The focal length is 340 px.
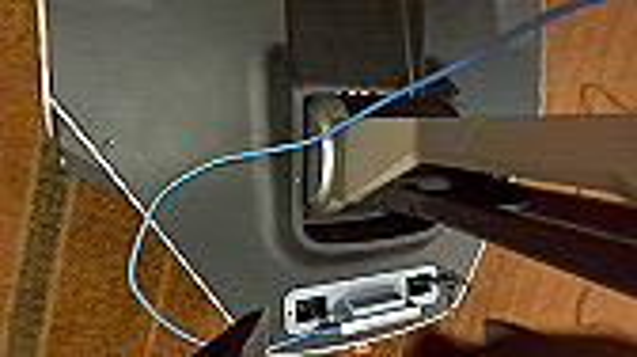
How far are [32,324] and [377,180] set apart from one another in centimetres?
68.7

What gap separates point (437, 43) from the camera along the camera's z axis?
1.496 ft

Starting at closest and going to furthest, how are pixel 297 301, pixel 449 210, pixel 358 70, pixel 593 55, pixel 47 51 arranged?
1. pixel 449 210
2. pixel 47 51
3. pixel 297 301
4. pixel 358 70
5. pixel 593 55

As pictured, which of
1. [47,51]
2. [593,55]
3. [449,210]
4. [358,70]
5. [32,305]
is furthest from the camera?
[593,55]

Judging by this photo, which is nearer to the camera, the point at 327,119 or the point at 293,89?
the point at 327,119

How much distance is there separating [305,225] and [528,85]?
40.3cm

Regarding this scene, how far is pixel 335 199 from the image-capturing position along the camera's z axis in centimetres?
31.6

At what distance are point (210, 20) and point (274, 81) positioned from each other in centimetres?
8.7

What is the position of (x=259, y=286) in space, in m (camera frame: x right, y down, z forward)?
(-0.063, 0.118, 0.375)

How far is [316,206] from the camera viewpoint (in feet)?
1.136

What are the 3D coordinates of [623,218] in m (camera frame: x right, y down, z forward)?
(0.190, 0.025, 0.214)

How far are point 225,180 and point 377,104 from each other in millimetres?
177

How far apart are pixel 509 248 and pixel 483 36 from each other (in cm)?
40.5

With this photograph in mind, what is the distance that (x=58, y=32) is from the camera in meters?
0.304

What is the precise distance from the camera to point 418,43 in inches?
17.87

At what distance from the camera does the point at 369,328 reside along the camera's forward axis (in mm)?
432

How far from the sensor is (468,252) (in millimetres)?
492

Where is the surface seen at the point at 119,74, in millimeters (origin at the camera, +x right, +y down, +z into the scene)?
(-186, -98, 322)

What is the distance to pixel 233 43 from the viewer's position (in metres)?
0.355

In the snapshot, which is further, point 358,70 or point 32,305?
point 32,305

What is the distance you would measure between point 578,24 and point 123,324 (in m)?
1.322

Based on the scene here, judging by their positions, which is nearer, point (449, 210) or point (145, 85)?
point (449, 210)

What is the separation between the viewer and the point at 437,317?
1.542 feet
